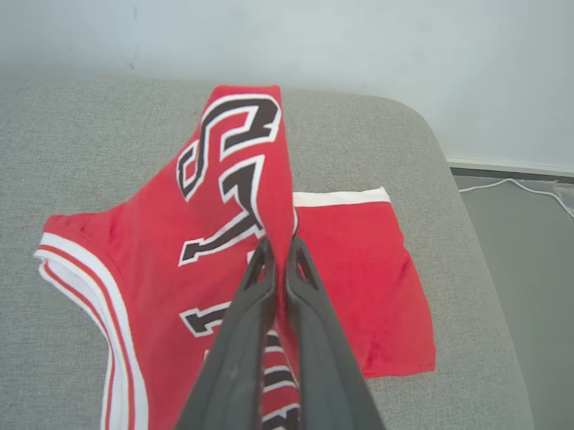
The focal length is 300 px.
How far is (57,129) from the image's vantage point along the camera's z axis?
29.0 centimetres

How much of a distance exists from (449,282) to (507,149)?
0.619 m

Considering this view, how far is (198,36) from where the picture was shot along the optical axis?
43.9 centimetres

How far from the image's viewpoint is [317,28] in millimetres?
438

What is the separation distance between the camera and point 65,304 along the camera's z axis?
22.1 centimetres

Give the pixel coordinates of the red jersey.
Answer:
[147, 238]

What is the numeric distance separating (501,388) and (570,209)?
2.655 feet

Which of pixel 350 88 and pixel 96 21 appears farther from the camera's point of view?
pixel 350 88

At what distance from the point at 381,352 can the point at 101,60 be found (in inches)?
22.16

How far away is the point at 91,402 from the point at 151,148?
220 mm

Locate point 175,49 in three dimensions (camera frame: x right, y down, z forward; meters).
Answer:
(-0.174, -0.259, 0.456)

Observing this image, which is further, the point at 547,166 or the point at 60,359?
the point at 547,166

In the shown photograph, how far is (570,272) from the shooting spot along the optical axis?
69.8 centimetres

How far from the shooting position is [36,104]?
0.304 m

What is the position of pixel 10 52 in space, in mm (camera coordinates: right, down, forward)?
(-425, -251, 432)

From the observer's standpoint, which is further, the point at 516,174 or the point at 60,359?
the point at 516,174

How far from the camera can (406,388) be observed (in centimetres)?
24.5

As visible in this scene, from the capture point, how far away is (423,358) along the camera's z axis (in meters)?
0.233
